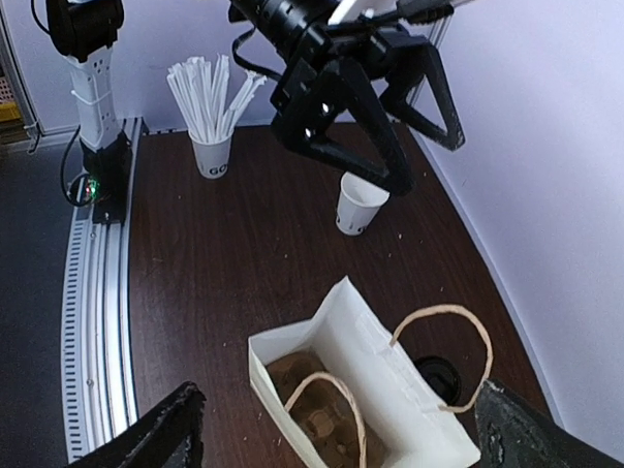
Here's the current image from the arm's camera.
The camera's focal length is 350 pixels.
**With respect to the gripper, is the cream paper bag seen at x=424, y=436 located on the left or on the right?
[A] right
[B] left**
[A]

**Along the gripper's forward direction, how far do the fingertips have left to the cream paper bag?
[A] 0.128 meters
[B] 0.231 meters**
[A]

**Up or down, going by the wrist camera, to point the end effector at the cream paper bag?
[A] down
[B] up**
[A]

